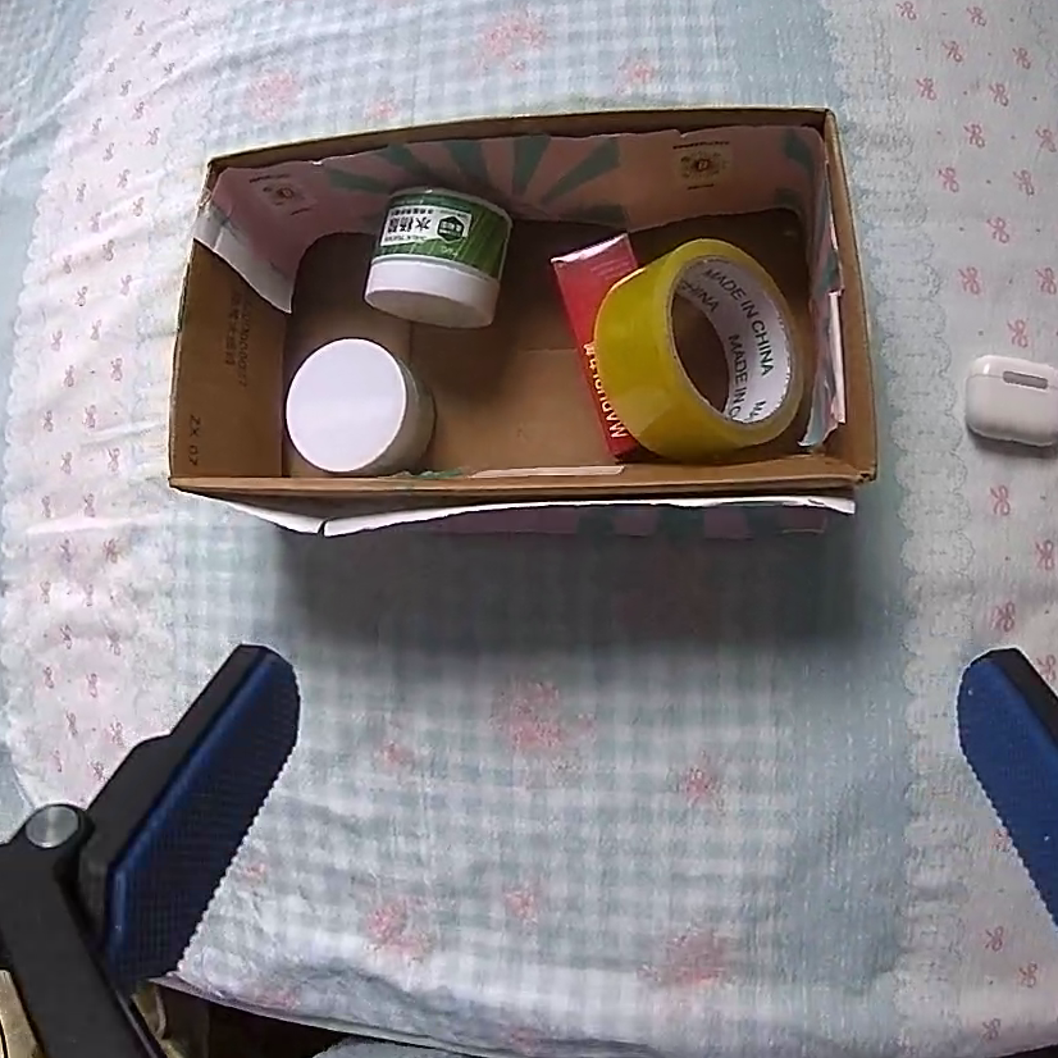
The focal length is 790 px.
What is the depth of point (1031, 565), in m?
0.367
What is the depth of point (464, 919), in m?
0.365
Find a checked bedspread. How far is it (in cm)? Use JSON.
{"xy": [621, 776], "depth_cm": 37.2}
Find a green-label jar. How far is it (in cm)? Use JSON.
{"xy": [438, 258], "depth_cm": 36.5}
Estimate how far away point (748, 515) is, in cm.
36.7
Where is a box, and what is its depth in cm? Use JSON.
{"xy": [197, 379], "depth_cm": 34.9}
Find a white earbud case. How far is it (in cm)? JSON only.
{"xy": [1015, 400], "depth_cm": 36.9}
